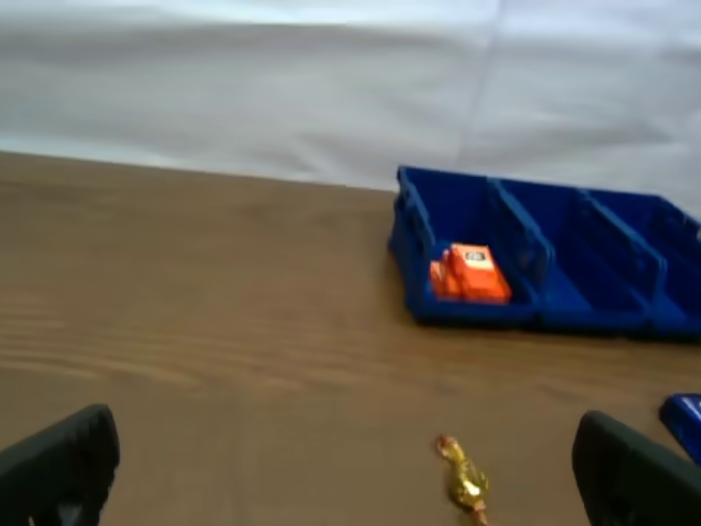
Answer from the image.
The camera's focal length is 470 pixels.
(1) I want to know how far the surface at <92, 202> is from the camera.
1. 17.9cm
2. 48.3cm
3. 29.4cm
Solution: 2. 48.3cm
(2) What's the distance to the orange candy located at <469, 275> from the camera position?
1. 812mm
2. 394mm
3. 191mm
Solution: 2. 394mm
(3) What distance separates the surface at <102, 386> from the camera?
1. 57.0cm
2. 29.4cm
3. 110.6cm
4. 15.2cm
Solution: 2. 29.4cm
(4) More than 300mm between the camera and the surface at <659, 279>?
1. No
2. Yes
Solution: 2. Yes
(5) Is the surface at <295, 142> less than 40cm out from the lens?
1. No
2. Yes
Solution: 1. No
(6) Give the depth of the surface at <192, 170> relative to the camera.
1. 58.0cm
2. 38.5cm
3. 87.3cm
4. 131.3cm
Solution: 1. 58.0cm
